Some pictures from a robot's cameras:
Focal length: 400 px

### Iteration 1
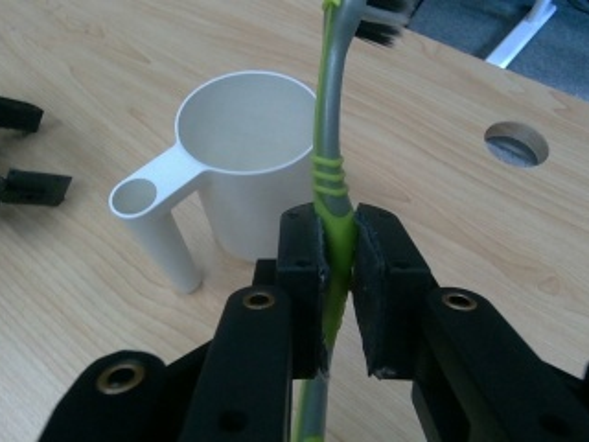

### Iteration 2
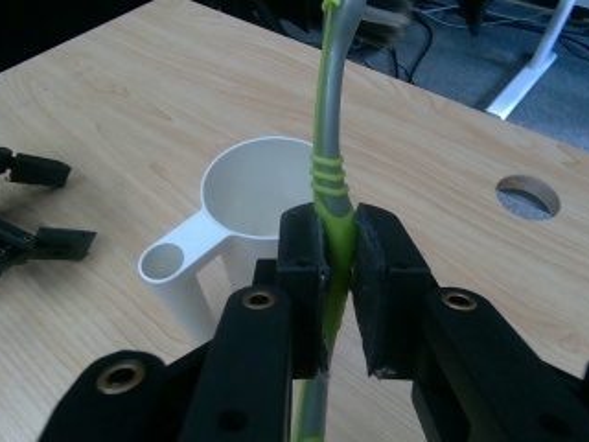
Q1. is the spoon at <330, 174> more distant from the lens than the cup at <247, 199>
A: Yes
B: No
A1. B

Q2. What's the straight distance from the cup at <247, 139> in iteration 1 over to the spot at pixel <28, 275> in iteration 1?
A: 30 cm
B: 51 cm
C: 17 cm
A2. C

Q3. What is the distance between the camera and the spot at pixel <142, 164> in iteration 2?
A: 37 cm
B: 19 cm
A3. A

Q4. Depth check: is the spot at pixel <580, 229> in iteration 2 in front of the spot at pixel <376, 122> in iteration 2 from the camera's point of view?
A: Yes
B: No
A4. A

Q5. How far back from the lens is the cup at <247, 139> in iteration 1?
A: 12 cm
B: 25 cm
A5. B

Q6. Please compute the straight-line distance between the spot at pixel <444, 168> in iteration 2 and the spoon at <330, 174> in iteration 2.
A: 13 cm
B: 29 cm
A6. B

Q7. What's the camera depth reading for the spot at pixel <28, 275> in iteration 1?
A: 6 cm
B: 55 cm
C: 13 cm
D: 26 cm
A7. D

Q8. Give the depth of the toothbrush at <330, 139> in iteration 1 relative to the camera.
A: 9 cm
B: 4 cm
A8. A

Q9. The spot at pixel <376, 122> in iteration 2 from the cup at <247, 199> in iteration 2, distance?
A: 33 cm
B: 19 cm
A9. B

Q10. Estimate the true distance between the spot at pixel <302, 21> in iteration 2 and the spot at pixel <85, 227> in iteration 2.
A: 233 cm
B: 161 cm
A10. B

